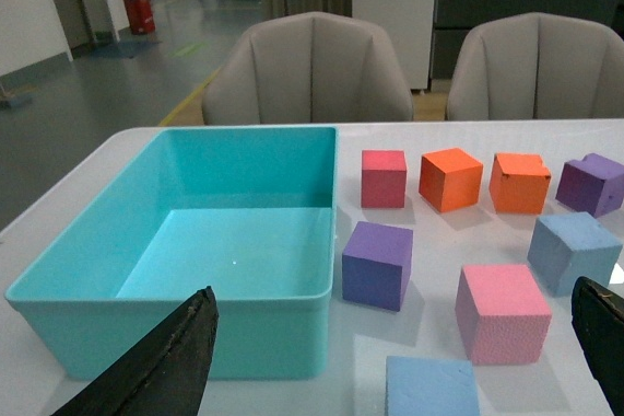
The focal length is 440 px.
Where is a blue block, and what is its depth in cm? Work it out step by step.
Location: (432, 392)
Endpoints: (387, 401), (478, 401)
Size in the image = 478 - 387 = 91 px
Physical size: about 5.9 cm
Depth = focal length * physical size / size in the image = 440 * 5.9 / 91 = 28.5 cm
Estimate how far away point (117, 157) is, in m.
0.759
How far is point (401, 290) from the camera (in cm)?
41.6
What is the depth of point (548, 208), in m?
0.589
